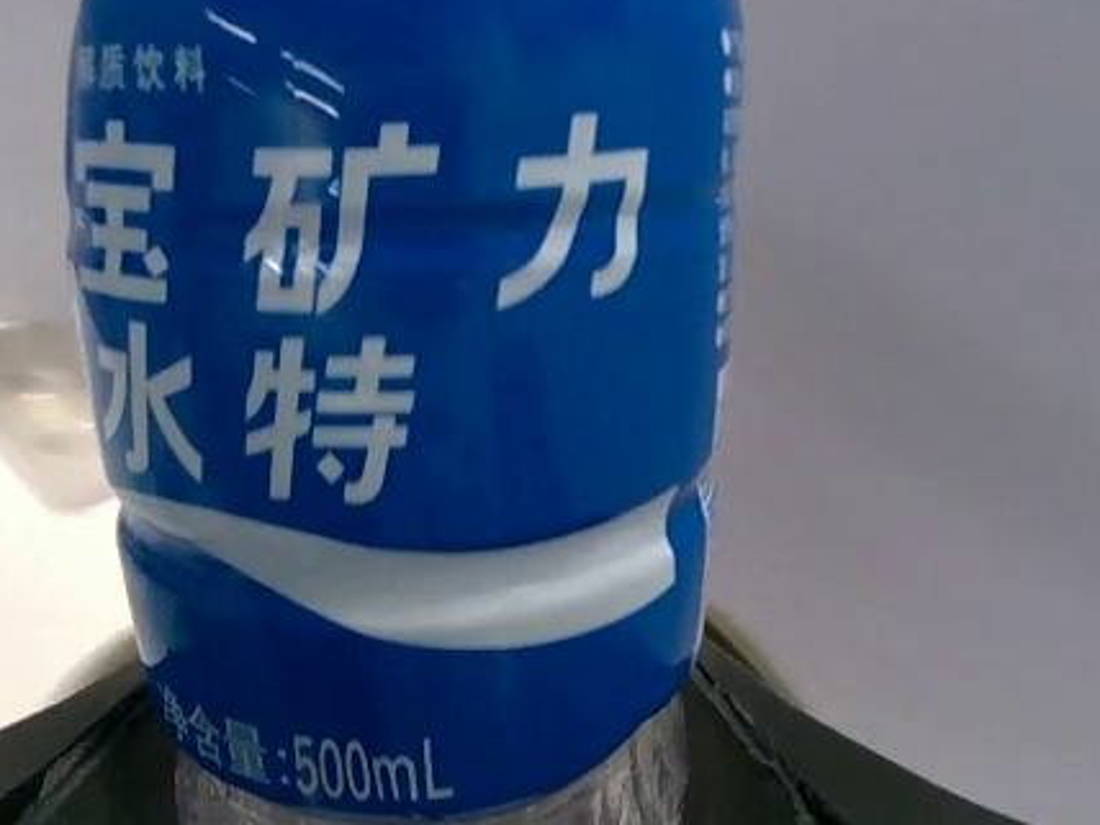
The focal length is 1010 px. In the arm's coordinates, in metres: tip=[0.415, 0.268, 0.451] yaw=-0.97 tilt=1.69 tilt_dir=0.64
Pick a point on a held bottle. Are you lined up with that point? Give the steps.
Held bottle: at (409, 335)
Where the gripper would land, going straight down: below the image
Error right in the image ≈ -0.023 m
Error up in the image ≈ -0.029 m, after correcting for the viewing angle (in raw pixels, the point is above the landing spot)
Image right, in the arm's axes = (cos(yaw), sin(yaw)) = (cos(-0.97), sin(-0.97)) = (0.565, -0.825)
Image up, in the arm's axes = (-sin(yaw), cos(yaw)) = (0.825, 0.565)
Move = error right × image right + error up × image up = -0.023 × (0.565, -0.825) + (-0.029) × (0.825, 0.565) = (-0.037, 0.003) m
Goal = tip + move = (0.415, 0.268) + (-0.037, 0.003) = (0.378, 0.271) m
Length of the move = √((-0.037)² + 0.003²) = 0.037 m
Lined up (within 0.02 m)? 0.037 ≥ 0.02, so no
